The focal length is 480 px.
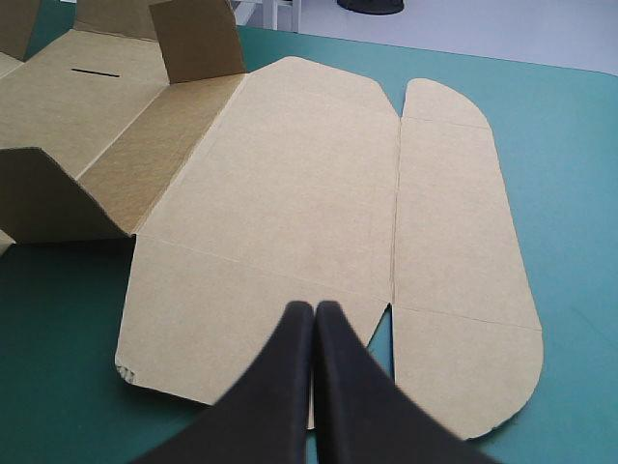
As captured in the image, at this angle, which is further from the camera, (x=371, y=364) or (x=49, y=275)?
(x=49, y=275)

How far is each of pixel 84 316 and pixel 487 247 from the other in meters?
0.302

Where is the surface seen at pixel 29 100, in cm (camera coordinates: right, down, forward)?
(-29.4, -11.5, 50.8)

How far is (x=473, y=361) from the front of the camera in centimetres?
30.6

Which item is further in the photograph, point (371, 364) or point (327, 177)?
point (327, 177)

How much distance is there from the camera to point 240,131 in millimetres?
490

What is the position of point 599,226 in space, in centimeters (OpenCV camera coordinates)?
(25.5, 1.5, 42.2)

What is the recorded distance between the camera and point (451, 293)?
348mm

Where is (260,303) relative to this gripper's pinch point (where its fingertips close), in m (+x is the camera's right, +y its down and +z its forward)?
(-0.034, 0.032, 0.204)

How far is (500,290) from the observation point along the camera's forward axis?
35.5cm

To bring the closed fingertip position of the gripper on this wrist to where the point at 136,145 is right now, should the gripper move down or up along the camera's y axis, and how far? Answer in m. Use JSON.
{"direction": "up", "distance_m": 0.092}

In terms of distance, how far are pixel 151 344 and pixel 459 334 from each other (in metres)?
0.199

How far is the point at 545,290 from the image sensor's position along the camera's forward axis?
1.176ft

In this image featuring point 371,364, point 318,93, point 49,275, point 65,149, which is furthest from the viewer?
point 318,93

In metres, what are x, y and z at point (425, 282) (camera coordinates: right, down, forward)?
(0.087, 0.054, 0.355)

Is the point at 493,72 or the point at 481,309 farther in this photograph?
the point at 493,72

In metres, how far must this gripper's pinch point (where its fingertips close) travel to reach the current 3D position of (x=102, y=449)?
0.189

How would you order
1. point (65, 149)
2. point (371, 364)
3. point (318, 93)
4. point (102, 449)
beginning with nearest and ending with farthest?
point (371, 364)
point (102, 449)
point (65, 149)
point (318, 93)

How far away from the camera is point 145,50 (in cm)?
61.9

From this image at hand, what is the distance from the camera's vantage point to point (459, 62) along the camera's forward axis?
68.7cm

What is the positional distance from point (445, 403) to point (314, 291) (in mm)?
110

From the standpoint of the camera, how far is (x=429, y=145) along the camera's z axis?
50.6cm

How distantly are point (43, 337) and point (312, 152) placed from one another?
11.09 inches

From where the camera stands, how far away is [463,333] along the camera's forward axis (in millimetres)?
322

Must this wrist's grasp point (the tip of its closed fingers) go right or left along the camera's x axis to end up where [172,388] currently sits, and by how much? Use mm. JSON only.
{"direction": "left", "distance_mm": 79}

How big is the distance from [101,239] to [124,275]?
0.042 meters

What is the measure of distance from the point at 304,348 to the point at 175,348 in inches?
8.79
